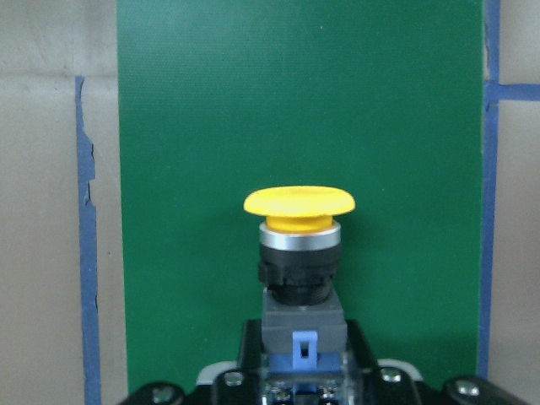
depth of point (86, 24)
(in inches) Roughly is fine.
9 inches.
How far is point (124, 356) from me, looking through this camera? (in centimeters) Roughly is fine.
24 centimeters.
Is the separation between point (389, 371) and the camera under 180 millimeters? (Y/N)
Y.
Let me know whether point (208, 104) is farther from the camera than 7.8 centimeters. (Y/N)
Y.
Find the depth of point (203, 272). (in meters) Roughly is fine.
0.17 meters.
